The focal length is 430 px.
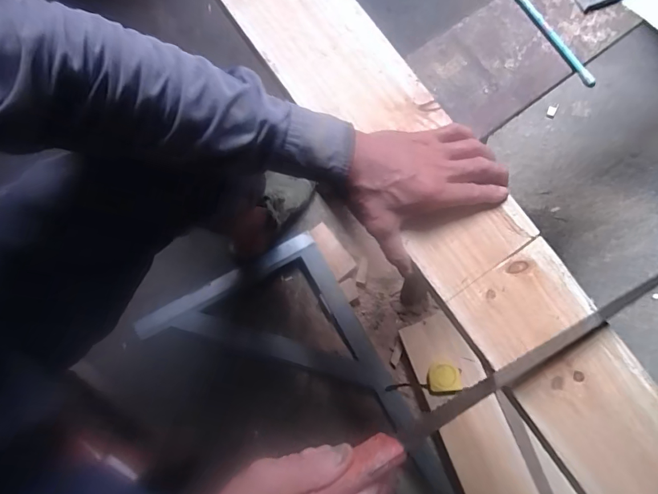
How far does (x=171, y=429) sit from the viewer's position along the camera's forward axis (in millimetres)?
728

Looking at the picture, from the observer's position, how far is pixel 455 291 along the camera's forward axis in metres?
0.424

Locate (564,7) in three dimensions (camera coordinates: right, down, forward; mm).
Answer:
(290, -295, 529)

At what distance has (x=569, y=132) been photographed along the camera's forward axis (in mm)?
1021

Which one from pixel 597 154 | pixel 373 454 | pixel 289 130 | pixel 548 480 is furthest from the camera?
pixel 597 154

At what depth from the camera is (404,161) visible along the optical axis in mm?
408

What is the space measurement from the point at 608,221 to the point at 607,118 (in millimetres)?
260

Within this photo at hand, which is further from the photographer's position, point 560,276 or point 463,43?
point 463,43

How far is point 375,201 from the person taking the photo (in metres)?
0.407

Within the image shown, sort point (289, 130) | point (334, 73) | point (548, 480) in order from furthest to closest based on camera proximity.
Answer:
point (548, 480) → point (334, 73) → point (289, 130)

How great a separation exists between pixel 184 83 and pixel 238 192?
217mm

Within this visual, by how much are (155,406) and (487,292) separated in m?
0.612

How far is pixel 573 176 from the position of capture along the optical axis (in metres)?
0.994

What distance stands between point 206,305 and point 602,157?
953 mm

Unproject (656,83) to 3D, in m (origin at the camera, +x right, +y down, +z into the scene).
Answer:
(0.794, -0.396, 1.042)

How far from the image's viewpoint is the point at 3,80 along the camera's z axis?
0.272 metres

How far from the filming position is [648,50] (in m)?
1.059

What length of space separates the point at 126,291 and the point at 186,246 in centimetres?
39.5

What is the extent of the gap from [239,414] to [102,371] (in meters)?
0.257

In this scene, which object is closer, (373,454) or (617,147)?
(373,454)

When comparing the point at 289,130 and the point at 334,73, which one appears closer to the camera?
the point at 289,130

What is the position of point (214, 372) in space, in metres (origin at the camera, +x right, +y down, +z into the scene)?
(-0.226, 0.249, 0.851)

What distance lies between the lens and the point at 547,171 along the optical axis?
100.4cm
